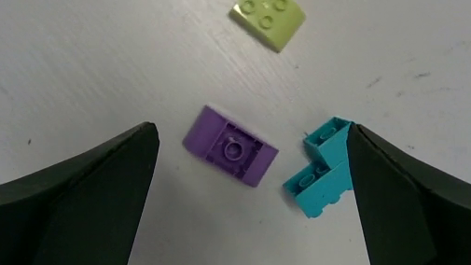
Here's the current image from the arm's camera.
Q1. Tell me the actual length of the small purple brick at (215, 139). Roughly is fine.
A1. Around 6 centimetres.

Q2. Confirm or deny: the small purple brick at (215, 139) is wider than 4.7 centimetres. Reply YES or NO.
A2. NO.

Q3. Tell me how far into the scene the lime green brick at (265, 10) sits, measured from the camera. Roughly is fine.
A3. Around 25 centimetres.

